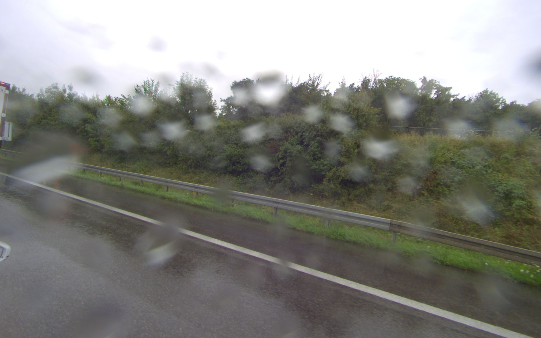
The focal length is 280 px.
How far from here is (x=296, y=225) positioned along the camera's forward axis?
907 cm

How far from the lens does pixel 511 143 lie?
13.3 meters

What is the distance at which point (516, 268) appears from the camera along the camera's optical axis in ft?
21.5

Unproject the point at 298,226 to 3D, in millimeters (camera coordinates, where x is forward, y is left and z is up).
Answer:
(9003, -860, -1562)

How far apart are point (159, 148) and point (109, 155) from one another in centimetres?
768

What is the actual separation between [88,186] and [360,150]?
1573 centimetres

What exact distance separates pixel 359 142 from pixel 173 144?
1254 cm

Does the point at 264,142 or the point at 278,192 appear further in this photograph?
the point at 264,142

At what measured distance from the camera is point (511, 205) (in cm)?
1006

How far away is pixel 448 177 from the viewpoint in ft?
38.2

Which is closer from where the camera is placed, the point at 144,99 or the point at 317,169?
the point at 317,169

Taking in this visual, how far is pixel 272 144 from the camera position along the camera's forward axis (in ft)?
48.1

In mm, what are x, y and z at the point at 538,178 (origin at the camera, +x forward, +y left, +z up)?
(11091, -10625, -86)

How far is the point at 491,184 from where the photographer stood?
10586 mm

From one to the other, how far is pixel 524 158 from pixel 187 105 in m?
19.2

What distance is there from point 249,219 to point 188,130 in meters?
9.54

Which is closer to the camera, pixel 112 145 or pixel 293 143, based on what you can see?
pixel 293 143

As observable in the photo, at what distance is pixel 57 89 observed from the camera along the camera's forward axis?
31.7 m

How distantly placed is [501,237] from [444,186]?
2.72 metres

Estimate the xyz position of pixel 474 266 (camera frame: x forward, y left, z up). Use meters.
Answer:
(6.55, -4.79, -2.03)

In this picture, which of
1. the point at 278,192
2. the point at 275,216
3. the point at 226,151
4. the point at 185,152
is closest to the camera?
the point at 275,216

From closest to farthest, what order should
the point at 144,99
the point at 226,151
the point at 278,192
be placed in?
the point at 278,192, the point at 226,151, the point at 144,99

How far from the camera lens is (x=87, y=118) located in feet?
85.5
